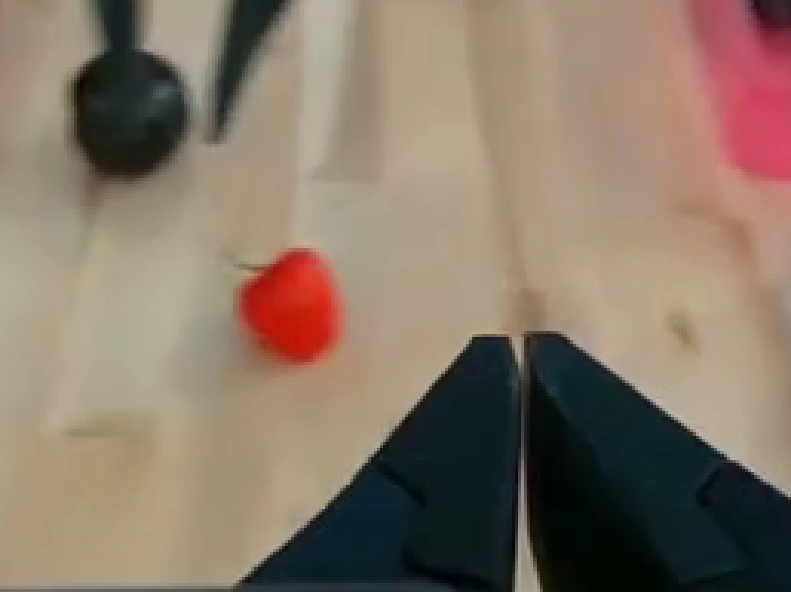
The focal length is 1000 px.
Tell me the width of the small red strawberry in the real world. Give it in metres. 0.039 meters
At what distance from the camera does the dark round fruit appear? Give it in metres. 0.439 meters
